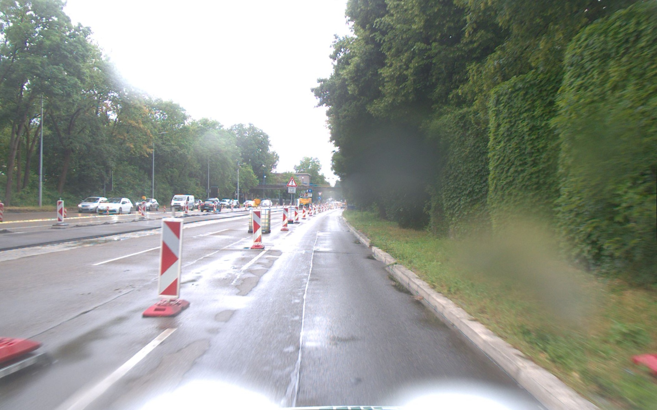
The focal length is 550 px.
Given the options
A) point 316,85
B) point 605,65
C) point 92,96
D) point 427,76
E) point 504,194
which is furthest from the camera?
point 92,96

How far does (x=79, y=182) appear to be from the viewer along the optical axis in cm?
5673

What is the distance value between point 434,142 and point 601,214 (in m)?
12.0

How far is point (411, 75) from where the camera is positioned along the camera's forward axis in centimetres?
2145

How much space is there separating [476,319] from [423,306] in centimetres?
156

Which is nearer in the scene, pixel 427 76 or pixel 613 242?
pixel 613 242

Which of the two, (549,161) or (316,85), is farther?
(316,85)

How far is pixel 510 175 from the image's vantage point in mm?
14263

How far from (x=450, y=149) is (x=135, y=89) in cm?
4294

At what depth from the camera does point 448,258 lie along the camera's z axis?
41.6 ft

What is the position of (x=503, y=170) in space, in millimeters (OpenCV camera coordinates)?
(4491, -794, 14654)

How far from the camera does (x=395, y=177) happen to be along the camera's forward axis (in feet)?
92.5

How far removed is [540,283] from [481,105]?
9858 millimetres

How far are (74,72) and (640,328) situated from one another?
148 ft

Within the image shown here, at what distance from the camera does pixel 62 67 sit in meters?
39.9

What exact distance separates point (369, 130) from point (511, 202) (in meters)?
15.2

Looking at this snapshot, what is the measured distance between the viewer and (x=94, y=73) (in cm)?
4871

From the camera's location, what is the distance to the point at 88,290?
923cm

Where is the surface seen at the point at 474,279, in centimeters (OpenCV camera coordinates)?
(241, 127, 946)

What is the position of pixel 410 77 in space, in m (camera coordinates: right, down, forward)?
(3.02, -4.67, 21.72)

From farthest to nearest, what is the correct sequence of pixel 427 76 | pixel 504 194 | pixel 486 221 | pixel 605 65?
pixel 427 76, pixel 486 221, pixel 504 194, pixel 605 65

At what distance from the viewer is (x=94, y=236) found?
2204 cm
